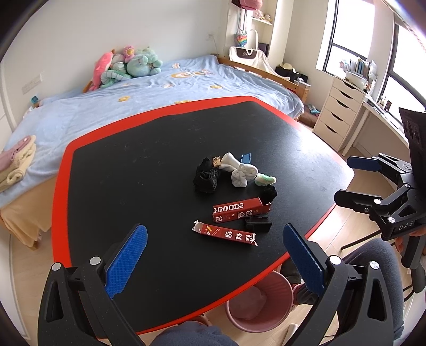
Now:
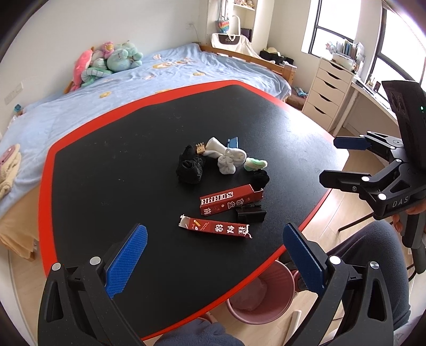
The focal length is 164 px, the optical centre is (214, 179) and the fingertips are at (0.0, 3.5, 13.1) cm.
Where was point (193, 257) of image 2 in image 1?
[203, 259]
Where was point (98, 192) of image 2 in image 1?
[116, 192]
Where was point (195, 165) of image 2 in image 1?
[211, 176]
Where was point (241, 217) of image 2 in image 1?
[249, 226]
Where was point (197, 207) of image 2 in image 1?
[210, 215]
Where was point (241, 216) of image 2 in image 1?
[249, 225]
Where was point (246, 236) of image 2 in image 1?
[252, 243]
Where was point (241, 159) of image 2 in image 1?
[252, 174]
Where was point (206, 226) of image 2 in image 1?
[217, 232]
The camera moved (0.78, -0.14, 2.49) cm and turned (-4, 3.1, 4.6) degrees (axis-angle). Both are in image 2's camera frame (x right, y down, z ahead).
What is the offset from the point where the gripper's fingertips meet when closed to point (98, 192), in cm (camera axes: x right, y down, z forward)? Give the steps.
In image 1: (116, 192)
Lens distortion: too large to triangulate
Estimated depth ≈ 22.3 cm
Right of the camera ≈ -19.4 cm
Down from the camera ≈ 2.1 cm
From the fingertips = (right, down, depth) - fingertips = (-19.4, 2.1, 22.3) - (0.0, 3.5, 13.1) = (-19.4, -1.4, 9.2) cm
If I closed now, would that point be between the fingertips? no
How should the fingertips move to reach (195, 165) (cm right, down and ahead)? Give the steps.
In image 1: (211, 176)
Lens distortion: small
Corrected for the turn = (211, 176) rotated by (4, -3.1, -4.6) degrees = (201, 165)
Disparity in x = 201 - 195 = 6 px, too small to triangulate
Estimated depth ≈ 22.1 cm
Right of the camera = (x - centre x) · depth / focal length = (195 - 214) · 22.1 / 164 = -2.6 cm
Down from the camera = (y - centre y) · depth / focal length = (165 - 179) · 22.1 / 164 = -1.9 cm
From the fingertips = (right, down, depth) - fingertips = (-2.6, -1.9, 22.1) - (0.0, 3.5, 13.1) = (-2.6, -5.4, 9.0) cm
If I closed now, would that point be between the fingertips? no
